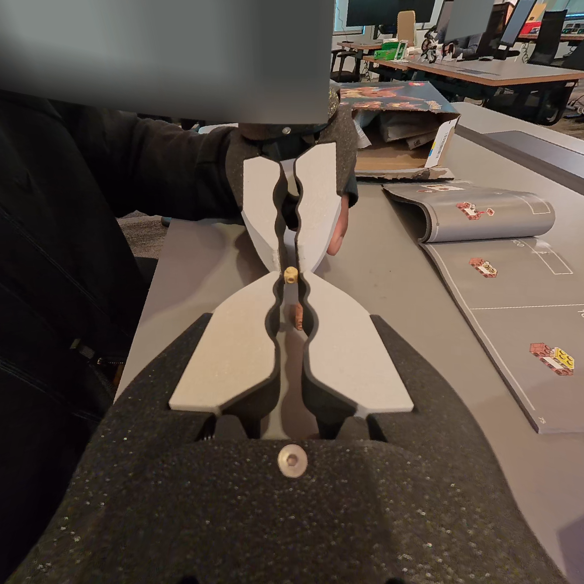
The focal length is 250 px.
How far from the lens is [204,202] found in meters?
0.31

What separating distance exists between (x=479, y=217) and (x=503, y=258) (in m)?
0.05

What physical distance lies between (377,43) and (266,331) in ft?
15.32

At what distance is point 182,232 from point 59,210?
0.407 feet

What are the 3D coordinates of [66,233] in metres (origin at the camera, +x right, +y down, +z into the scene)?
(-0.190, -0.049, 0.207)

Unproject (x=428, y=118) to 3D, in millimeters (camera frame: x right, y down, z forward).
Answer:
(248, -316, 447)

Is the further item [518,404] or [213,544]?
[518,404]

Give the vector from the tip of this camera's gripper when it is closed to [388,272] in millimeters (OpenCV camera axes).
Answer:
(100, -11, 108)

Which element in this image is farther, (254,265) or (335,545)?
(254,265)

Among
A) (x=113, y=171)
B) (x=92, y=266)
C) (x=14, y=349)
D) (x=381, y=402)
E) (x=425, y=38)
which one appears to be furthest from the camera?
(x=425, y=38)

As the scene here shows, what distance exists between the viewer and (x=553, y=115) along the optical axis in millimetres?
2020

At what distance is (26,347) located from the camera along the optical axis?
0.15 m

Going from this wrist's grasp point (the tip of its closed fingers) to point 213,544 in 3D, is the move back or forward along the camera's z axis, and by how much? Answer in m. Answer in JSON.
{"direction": "back", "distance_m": 0.104}

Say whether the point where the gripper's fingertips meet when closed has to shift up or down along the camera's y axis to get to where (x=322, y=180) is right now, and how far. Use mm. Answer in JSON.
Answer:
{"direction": "up", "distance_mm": 60}

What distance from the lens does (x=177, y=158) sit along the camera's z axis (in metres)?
0.29

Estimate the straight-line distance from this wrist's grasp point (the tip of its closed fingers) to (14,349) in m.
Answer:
0.17

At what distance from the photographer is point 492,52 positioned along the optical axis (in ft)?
8.10

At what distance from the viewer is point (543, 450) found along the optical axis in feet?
0.47

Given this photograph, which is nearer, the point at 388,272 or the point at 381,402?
the point at 381,402

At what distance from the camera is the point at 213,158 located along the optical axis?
283mm

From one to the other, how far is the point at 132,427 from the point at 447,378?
193mm

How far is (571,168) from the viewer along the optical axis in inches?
15.50

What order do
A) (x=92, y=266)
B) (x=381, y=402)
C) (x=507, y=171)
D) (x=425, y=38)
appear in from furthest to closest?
(x=425, y=38)
(x=507, y=171)
(x=92, y=266)
(x=381, y=402)

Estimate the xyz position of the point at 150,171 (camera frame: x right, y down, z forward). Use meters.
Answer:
(-0.174, -0.148, 0.301)

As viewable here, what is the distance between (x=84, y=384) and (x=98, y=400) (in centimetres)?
1.7

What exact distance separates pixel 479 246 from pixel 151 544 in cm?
32.7

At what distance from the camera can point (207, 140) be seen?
28.2 cm
